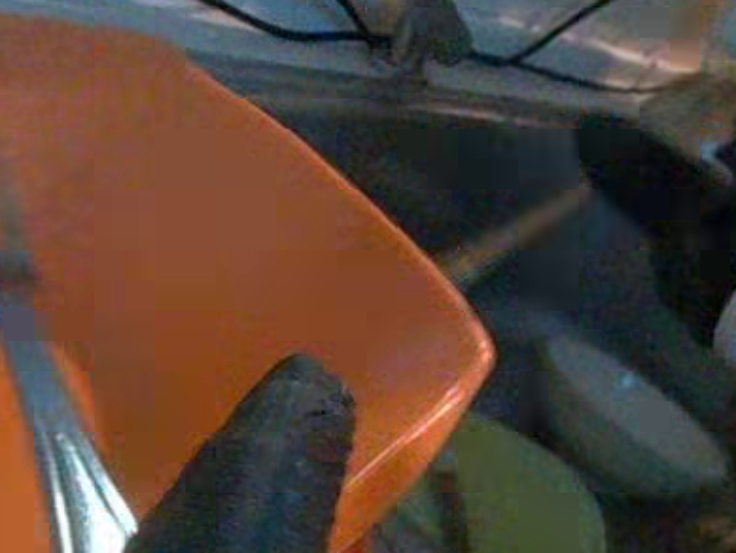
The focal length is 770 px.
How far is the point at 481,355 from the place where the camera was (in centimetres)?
17.7

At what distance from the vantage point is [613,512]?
1.582ft

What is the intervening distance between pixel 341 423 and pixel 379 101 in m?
0.40

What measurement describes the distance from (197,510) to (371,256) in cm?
14.1

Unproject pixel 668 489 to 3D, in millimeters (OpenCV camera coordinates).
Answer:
(203, 145, 490)

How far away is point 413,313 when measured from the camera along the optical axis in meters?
0.19

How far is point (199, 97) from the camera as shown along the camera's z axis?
9.47 inches

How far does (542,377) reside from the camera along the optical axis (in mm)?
545

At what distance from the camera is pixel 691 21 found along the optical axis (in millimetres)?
713

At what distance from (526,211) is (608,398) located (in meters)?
0.15

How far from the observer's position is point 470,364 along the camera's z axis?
0.17 meters

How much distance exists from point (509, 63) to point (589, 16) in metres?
0.09

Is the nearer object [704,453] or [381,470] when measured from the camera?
[381,470]

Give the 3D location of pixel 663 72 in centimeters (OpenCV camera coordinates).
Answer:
(29.0, -20.0, 74.4)

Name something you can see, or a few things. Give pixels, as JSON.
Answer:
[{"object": "fork", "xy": [33, 362]}]

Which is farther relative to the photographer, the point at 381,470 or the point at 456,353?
the point at 456,353

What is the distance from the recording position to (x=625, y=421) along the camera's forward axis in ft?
1.78
